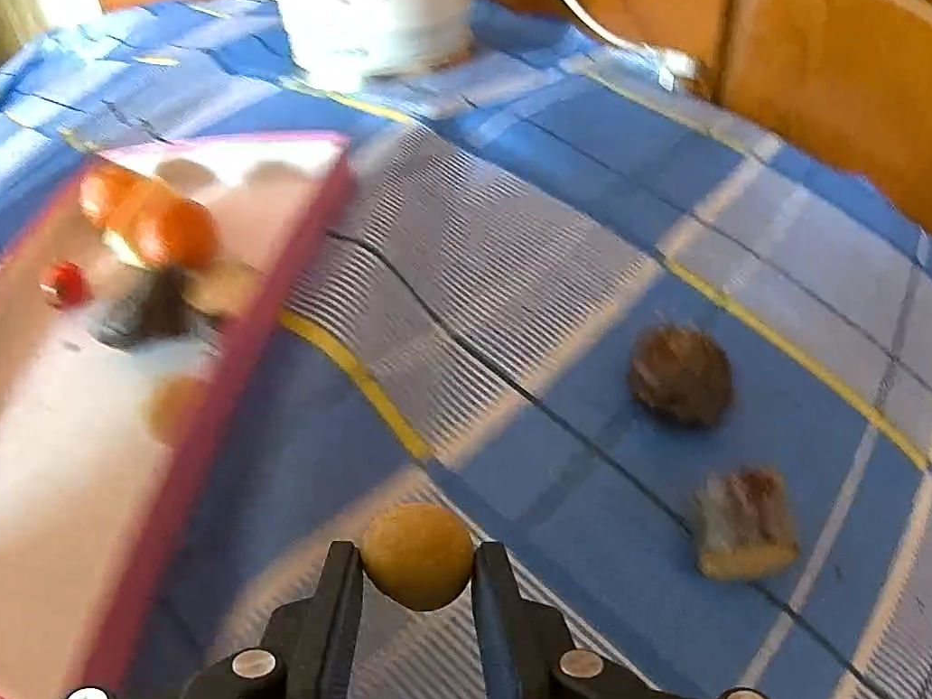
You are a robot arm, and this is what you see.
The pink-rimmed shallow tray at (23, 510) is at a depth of nineteen centimetres.
